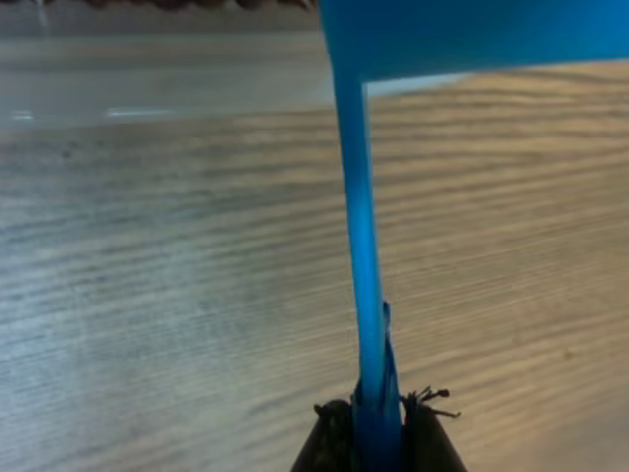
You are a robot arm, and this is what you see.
Am I right that the spot at x=624, y=126 is closer to the camera than the spot at x=213, y=190, or not?
nope
What distance separates the spot at x=436, y=269 from the camera? Report lengths in centimetres.
22.5 centimetres
How far away from the viewer does the spot at x=155, y=324 sit? Report lengths in centimetres.
19.8 centimetres
What is the depth value of the spot at x=232, y=340? Report lengths in centimetres.
21.1 centimetres
Find the distance between the spot at x=431, y=310 and the camera. Report lengths in centimetres.
23.6 centimetres
